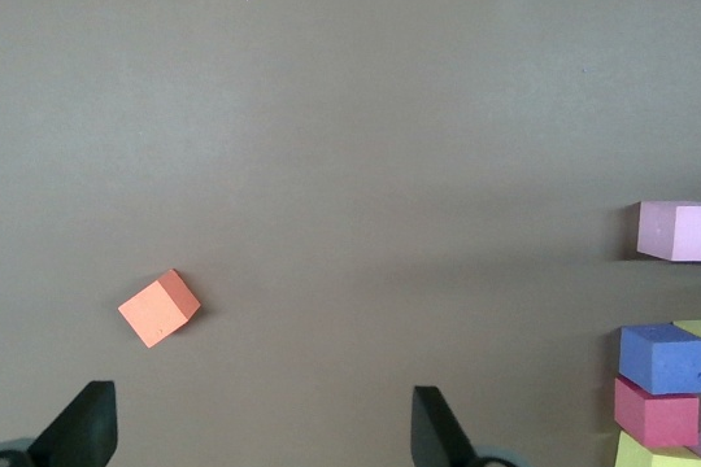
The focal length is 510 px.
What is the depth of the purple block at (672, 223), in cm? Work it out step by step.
Physical size ≈ 6.3 cm
Opposite edges: (672, 201), (672, 260)
Apparent size = 260 - 201 = 59 px
Depth = focal length · physical size / apparent size = 510 · 6.3 / 59 = 54.5 cm
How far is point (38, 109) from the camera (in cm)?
61.6
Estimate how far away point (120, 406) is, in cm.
66.5
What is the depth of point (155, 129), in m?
0.614
